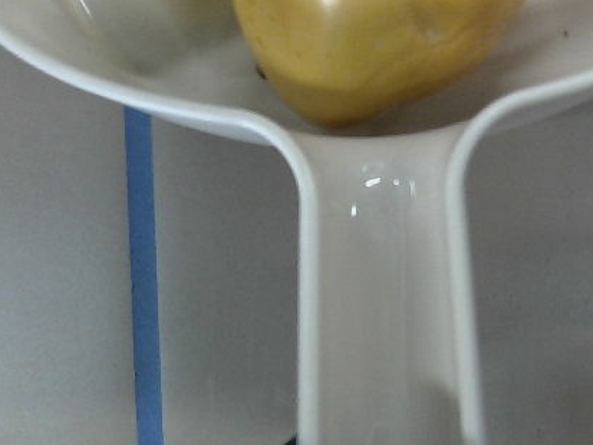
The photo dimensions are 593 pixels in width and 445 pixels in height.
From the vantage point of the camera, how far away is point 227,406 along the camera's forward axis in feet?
0.767

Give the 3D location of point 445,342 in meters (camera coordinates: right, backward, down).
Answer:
(0.029, -0.130, 0.024)

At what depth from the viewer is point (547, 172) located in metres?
0.217

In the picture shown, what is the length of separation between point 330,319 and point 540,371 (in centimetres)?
11.6

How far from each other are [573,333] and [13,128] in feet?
0.676

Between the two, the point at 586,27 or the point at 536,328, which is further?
the point at 536,328

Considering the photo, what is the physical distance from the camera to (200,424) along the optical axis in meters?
0.235

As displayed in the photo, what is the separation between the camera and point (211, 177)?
234 millimetres

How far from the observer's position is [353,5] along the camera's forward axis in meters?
0.153

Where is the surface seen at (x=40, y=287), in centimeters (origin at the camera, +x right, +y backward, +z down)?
(-9.2, -24.5, 2.4)

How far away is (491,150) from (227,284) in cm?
10.0

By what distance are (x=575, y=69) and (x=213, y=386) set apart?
15.4 centimetres

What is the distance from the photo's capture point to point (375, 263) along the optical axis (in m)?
0.139

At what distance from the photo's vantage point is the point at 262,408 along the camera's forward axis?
232 mm

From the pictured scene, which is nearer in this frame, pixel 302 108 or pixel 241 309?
pixel 302 108

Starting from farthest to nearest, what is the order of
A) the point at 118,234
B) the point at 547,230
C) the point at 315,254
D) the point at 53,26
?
the point at 118,234 > the point at 547,230 > the point at 53,26 > the point at 315,254

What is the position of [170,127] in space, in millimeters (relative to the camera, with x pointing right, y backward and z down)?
(-44, -237, -33)

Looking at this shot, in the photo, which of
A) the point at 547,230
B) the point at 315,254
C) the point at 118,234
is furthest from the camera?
the point at 118,234

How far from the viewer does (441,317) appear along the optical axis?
13.2 cm

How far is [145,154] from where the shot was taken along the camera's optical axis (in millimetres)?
238

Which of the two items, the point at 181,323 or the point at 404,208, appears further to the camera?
the point at 181,323

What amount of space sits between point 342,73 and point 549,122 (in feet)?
0.284

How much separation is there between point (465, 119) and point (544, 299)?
0.234 feet
